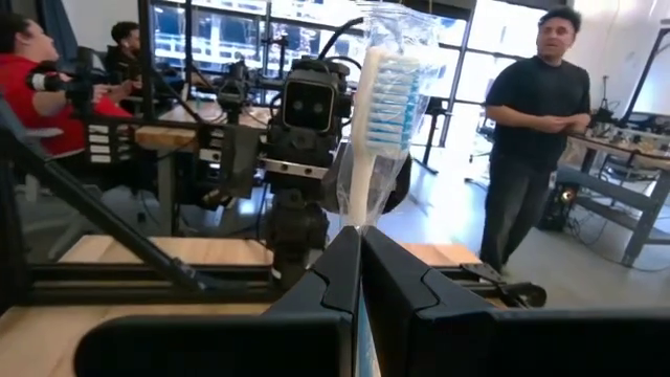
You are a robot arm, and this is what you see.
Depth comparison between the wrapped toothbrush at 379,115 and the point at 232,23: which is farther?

I'd go with the point at 232,23.

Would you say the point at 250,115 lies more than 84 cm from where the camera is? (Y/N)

Y.

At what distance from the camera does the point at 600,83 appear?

Close to 368.0 cm.

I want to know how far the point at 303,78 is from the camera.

28.7 cm, roughly.

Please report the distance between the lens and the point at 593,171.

The point at 593,171 sits about 313.3 cm away.

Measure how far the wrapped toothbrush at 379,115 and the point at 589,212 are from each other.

Around 372.6 cm, point to point.

